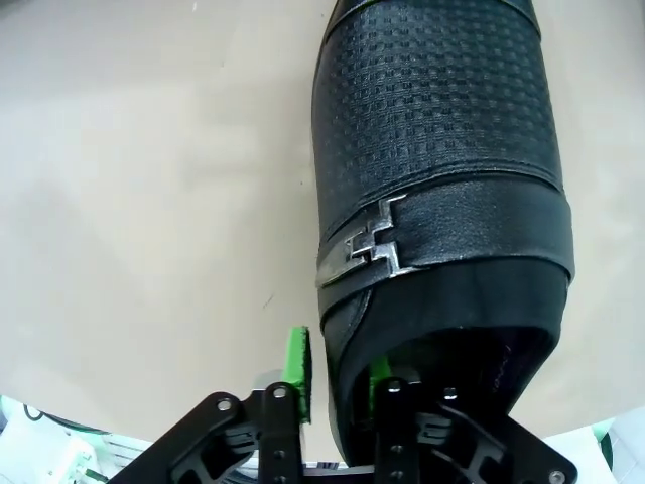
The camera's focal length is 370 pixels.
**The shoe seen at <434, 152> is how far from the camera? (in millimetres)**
96

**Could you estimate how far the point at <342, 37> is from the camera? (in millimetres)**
110

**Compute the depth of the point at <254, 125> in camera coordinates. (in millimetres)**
152

